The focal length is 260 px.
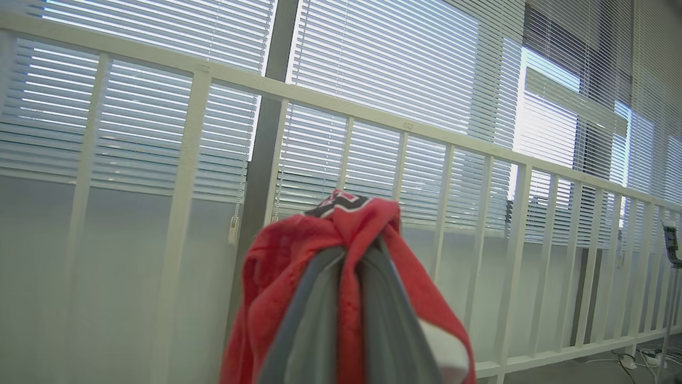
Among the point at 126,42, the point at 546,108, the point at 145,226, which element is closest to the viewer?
the point at 126,42

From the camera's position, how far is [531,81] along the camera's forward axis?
1.182 metres

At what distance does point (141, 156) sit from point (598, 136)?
201.2 centimetres

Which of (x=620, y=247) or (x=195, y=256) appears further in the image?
(x=620, y=247)

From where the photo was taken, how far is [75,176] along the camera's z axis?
22.90 inches

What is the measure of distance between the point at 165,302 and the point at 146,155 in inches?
14.28

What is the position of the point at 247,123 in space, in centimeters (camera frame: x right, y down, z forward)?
(-26.4, -19.3, 74.3)

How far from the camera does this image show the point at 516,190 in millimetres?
1045

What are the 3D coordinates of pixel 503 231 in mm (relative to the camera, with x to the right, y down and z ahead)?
(664, 165, 1049)

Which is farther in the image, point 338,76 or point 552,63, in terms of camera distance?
point 552,63

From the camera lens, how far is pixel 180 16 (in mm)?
699

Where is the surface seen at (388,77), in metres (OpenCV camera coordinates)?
(0.173, -0.407, 0.928)

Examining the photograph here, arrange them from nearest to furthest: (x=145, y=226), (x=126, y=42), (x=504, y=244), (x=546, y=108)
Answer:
(x=126, y=42) < (x=145, y=226) < (x=504, y=244) < (x=546, y=108)

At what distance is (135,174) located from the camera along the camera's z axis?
0.640m

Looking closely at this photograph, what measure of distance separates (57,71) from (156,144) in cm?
26.3

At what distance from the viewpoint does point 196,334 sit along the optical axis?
2.537 feet

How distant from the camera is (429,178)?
928mm

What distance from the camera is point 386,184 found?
875 millimetres

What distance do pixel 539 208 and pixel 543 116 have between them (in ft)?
1.474

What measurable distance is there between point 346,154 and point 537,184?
2.818 feet

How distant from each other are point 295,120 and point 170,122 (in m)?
0.322

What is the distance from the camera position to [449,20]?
1019 mm

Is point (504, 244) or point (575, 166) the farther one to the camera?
point (575, 166)
